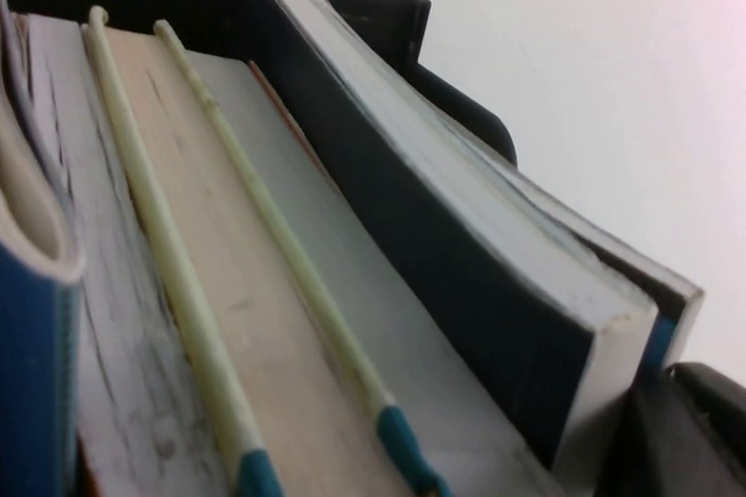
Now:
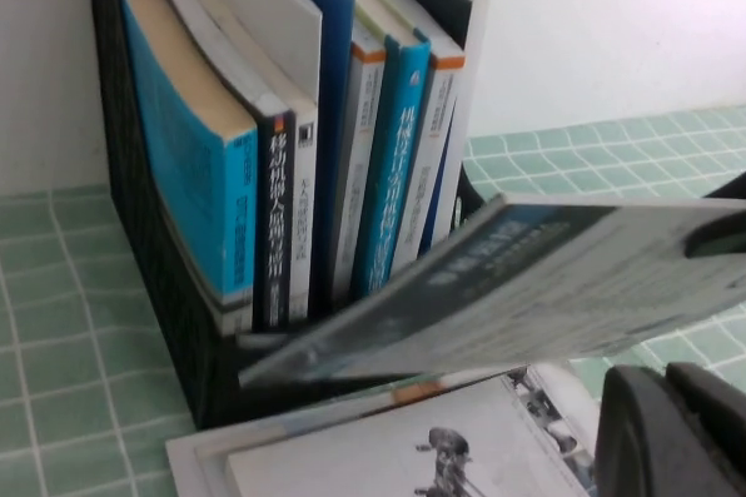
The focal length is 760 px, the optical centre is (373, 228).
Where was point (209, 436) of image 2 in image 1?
out of view
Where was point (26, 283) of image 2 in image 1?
out of view
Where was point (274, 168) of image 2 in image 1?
out of view
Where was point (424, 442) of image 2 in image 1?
out of view
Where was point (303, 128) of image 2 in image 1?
out of view
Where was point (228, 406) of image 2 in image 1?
out of view
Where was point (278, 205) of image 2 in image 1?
out of view
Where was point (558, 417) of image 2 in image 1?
out of view
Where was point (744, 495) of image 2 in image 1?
on the gripper
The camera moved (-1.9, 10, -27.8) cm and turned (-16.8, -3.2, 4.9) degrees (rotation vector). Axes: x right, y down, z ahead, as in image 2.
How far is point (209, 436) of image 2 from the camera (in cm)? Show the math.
Same point in image 1: out of view, so can't triangulate
Estimated depth ≈ 48.8 cm
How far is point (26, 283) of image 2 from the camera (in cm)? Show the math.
Same point in image 1: out of view, so can't triangulate
Estimated depth ≈ 57.4 cm
